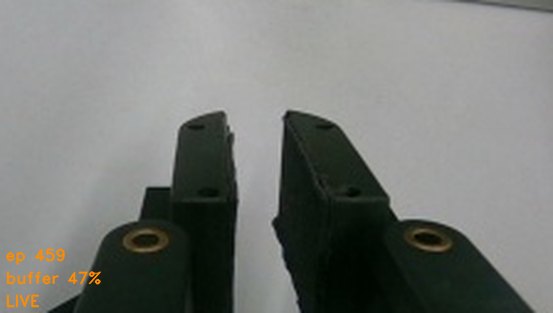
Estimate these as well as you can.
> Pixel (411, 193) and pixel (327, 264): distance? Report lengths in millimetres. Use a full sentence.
Pixel (411, 193) and pixel (327, 264) are 95 millimeters apart.
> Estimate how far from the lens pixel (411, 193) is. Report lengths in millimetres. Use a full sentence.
The camera is separated from pixel (411, 193) by 154 millimeters.
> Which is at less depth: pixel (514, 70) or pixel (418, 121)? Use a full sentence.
In the comparison between pixel (514, 70) and pixel (418, 121), the closer to the camera is pixel (418, 121).
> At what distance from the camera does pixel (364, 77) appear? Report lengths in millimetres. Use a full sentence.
Pixel (364, 77) lies at roughly 172 millimeters from the camera.
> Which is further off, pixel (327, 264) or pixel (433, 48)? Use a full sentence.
For pixel (327, 264) versus pixel (433, 48), the deeper object is pixel (433, 48).
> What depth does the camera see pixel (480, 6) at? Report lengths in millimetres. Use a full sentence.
From the look of it, pixel (480, 6) is 208 millimeters from the camera.
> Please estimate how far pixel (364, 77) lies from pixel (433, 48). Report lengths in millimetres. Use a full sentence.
Pixel (433, 48) lies at a distance from pixel (364, 77) of about 33 millimeters.
